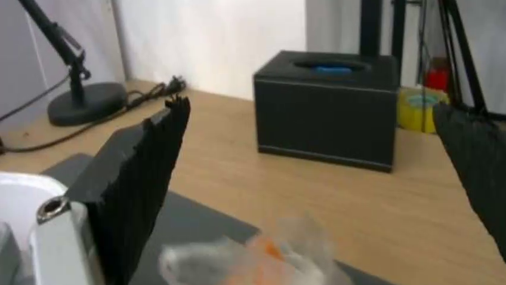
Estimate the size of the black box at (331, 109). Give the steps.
Physical size ~ 19.8 cm
Opposite edges: (255, 105), (396, 114)
Apparent size = sqrt((396 - 255)**2 + (114 - 105)**2) = 141 px
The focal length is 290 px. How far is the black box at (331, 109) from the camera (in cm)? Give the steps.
Depth = focal length * physical size / apparent size = 290 * 19.8 / 141 = 40.7 cm
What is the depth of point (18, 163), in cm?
48.3
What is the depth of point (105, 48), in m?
0.774
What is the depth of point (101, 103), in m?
0.604
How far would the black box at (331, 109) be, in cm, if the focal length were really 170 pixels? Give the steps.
Depth = focal length * physical size / apparent size = 170 * 19.8 / 141 = 23.9 cm
